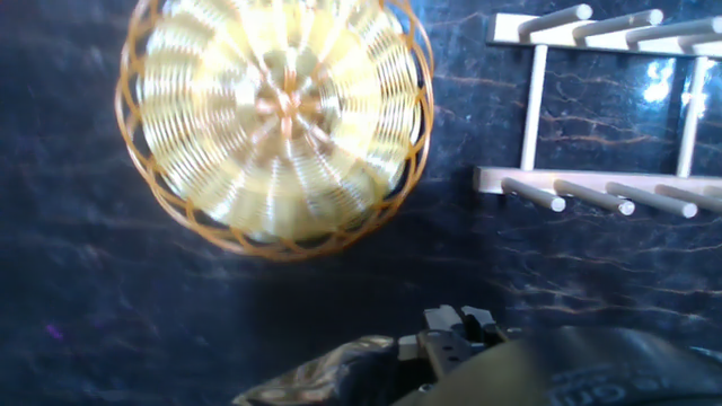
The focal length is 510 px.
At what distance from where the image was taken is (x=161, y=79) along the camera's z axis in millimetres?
359

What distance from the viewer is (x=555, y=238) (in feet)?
1.42

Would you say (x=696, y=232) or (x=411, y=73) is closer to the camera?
(x=411, y=73)

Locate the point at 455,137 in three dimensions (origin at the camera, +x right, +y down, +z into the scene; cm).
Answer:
(7.0, -5.6, 41.0)

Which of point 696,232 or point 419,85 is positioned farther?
point 696,232

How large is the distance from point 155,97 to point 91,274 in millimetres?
158

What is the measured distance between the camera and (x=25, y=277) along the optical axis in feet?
1.34

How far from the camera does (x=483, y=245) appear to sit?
16.89 inches

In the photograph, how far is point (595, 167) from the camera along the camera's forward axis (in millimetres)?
424

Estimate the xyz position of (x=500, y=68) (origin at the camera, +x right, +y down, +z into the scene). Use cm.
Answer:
(10.4, -10.9, 40.2)

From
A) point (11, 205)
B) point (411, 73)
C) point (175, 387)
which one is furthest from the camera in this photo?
point (175, 387)

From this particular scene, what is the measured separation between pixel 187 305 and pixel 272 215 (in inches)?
4.30

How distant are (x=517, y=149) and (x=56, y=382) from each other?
16.81 inches

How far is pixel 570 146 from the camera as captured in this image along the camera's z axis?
0.42 m

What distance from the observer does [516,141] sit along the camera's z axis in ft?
1.36

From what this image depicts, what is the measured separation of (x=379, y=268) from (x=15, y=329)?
30.1 cm

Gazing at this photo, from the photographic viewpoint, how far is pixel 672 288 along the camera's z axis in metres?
0.45

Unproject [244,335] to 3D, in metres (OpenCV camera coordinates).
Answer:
(-0.104, 0.108, 0.429)

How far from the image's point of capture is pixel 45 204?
39.7 cm

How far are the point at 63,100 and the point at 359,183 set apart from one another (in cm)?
22.8

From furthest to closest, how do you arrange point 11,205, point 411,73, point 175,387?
point 175,387 > point 11,205 > point 411,73

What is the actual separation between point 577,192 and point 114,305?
37.0cm
